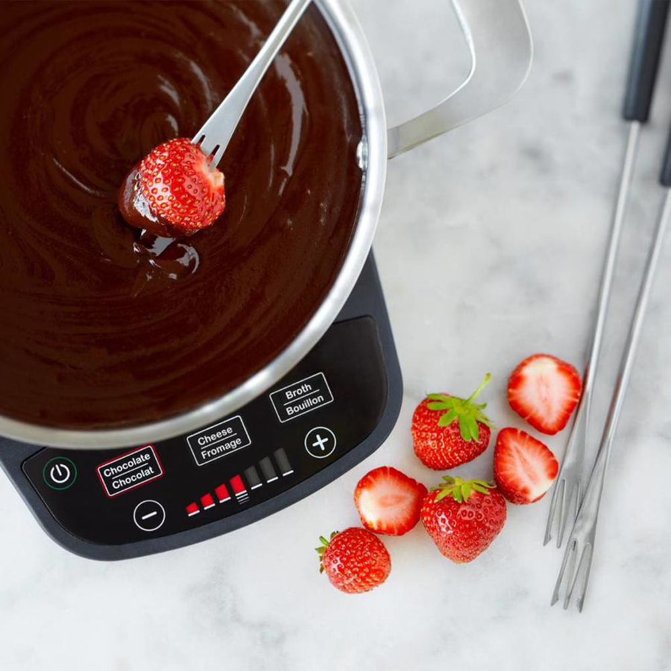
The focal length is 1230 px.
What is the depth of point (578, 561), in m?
0.521
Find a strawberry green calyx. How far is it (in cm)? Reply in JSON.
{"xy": [462, 411], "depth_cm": 50.3}
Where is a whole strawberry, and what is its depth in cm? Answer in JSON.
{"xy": [172, 190], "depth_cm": 41.6}
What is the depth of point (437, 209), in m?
0.531
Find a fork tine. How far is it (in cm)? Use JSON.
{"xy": [561, 571], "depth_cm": 51.9}
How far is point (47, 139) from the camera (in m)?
0.438
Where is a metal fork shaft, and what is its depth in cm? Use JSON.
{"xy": [580, 426], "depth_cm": 52.2}
